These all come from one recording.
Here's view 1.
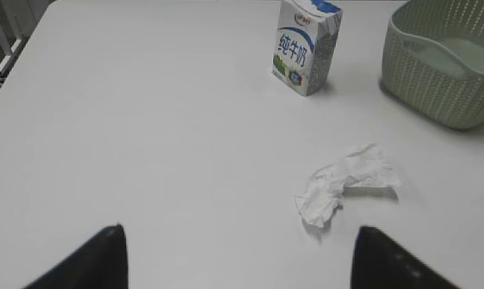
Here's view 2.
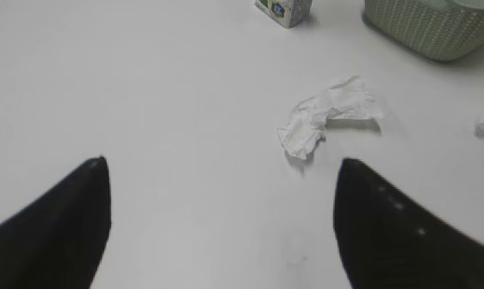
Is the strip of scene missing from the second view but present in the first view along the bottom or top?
Top.
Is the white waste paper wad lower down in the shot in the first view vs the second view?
Yes.
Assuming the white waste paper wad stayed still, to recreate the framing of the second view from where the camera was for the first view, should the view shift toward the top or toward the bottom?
Toward the bottom.
